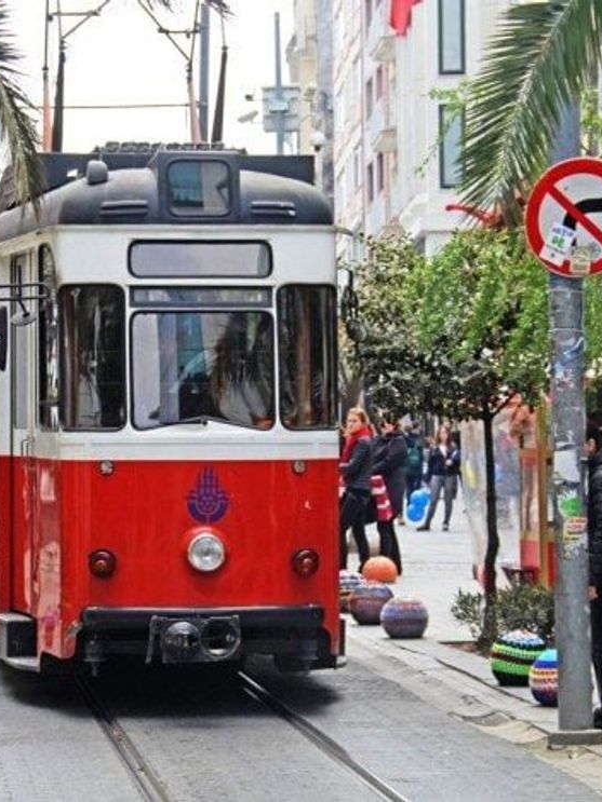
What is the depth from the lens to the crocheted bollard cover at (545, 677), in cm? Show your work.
Opposite edges: (546, 648), (546, 707)
True size parallel to the image plane ≈ 35.4 cm
Size in pixels = 707 - 648 = 59 px
Focal length ≈ 2560 px
Distance from the camera = focal length × true size / size in pixels = 2560 × 35.4 / 59 = 1536.0 cm
